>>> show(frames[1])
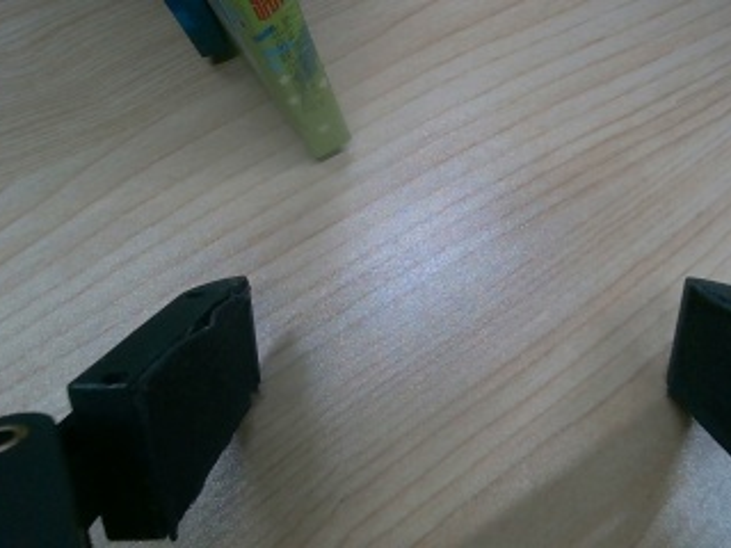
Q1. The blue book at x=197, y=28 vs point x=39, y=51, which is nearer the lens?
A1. Between the blue book at x=197, y=28 and point x=39, y=51, the lens is nearest to the blue book at x=197, y=28.

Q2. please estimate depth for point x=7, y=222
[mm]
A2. The camera's distance to point x=7, y=222 comes out to 126 millimeters.

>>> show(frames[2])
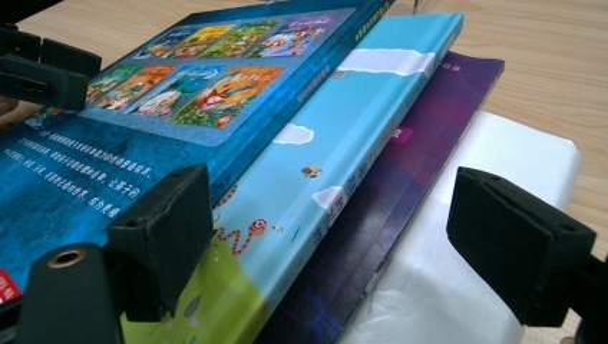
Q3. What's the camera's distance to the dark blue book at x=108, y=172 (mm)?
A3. The dark blue book at x=108, y=172 has a depth from the camera of 135 millimeters.

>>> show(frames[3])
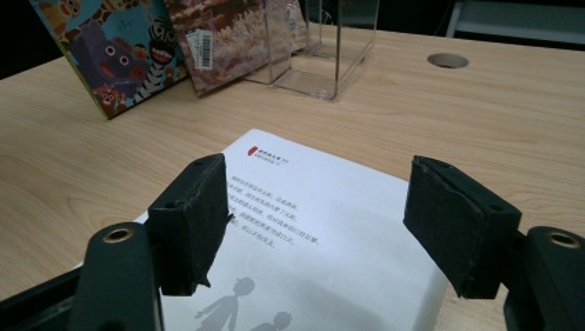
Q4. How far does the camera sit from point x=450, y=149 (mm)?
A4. Judging by eye, point x=450, y=149 is 254 millimeters from the camera.

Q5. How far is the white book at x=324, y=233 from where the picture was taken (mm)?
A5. The photo places the white book at x=324, y=233 at a depth of 152 millimeters.

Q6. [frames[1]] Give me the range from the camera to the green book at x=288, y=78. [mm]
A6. From where the picture was taken, the green book at x=288, y=78 is about 93 millimeters away.

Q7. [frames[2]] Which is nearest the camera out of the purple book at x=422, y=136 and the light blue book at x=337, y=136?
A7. Between the purple book at x=422, y=136 and the light blue book at x=337, y=136, the one that comes first in depth is the light blue book.

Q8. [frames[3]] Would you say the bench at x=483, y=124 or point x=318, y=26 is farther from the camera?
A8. Of the two, the bench at x=483, y=124 and point x=318, y=26, the farther is point x=318, y=26.

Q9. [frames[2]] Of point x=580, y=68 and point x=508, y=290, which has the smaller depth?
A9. Of the two, point x=580, y=68 and point x=508, y=290, the one nearest the camera is point x=508, y=290.

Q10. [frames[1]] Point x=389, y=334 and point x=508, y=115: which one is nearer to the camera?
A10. Of point x=389, y=334 and point x=508, y=115, the shallower in depth is point x=389, y=334.

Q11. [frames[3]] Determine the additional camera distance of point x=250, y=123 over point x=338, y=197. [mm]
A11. From the camera, point x=250, y=123 is more distant than point x=338, y=197 by 133 millimeters.

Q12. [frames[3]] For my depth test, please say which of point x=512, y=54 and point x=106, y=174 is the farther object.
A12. Of point x=512, y=54 and point x=106, y=174, the camera is farther from point x=512, y=54.

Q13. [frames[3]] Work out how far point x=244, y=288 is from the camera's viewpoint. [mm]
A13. Seen from the camera, point x=244, y=288 lies at a depth of 132 millimeters.

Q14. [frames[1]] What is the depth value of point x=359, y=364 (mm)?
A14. The z-distance from the camera to point x=359, y=364 is 102 millimeters.

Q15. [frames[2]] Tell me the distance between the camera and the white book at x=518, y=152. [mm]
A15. From where the picture was taken, the white book at x=518, y=152 is about 143 millimeters away.

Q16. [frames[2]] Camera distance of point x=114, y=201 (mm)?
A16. Along the camera's viewing axis, point x=114, y=201 is 113 millimeters out.

